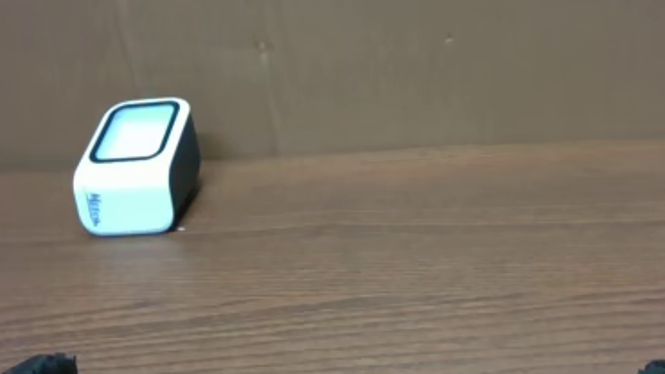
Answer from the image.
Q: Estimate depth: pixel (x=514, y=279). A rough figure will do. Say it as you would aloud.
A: sixteen inches
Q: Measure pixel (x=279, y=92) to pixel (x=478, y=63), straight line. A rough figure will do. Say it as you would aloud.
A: eight inches
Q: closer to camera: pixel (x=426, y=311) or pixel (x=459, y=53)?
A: pixel (x=426, y=311)
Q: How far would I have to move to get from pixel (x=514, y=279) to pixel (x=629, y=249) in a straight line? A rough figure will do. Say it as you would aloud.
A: four inches
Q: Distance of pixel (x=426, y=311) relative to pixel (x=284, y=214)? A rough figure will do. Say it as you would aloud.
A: seven inches
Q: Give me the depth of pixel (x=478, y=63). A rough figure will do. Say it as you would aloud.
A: twenty-three inches
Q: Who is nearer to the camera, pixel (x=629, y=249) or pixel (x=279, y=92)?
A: pixel (x=629, y=249)
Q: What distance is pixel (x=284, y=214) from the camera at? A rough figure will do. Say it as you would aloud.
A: twenty-one inches
